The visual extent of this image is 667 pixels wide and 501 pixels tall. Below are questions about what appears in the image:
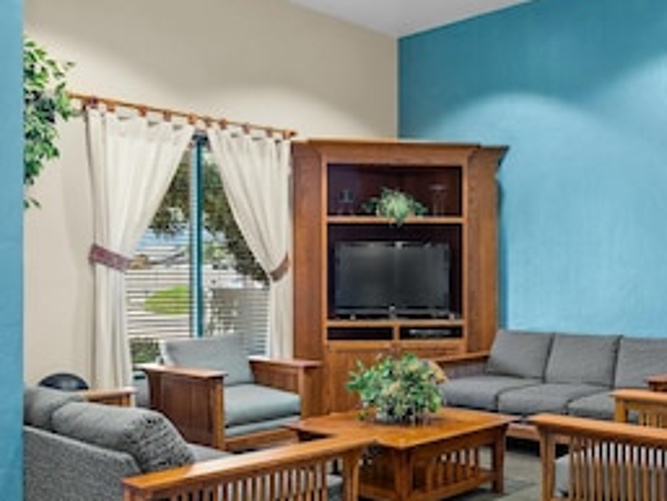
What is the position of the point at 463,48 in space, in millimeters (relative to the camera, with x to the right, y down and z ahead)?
(1173, -1789, 6947)

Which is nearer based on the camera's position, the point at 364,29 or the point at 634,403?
the point at 634,403

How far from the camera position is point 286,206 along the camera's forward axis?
6489 millimetres

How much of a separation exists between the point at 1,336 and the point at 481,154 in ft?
13.8

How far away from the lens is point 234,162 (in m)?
6.22

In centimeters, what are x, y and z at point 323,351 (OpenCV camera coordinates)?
(-4, 80, 637)

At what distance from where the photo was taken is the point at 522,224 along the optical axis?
6.43m

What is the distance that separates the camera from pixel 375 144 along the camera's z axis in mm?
6421

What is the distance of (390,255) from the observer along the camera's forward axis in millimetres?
6460

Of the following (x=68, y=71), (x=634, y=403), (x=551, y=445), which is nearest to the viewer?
(x=551, y=445)

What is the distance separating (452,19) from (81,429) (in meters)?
5.12

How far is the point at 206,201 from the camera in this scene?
6.22 m

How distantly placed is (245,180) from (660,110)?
10.4ft

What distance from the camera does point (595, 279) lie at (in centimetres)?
589

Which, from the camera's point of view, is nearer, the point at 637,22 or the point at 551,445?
the point at 551,445

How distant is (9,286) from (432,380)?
2.12 metres

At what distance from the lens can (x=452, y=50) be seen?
277 inches

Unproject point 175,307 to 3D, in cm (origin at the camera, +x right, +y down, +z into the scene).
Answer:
(-106, 42, 601)

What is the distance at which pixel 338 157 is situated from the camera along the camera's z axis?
651 cm

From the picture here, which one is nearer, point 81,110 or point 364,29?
point 81,110

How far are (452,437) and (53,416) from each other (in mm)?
1861

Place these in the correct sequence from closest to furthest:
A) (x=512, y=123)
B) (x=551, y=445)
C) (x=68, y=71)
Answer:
(x=551, y=445) → (x=68, y=71) → (x=512, y=123)

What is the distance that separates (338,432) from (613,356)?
2.38 meters
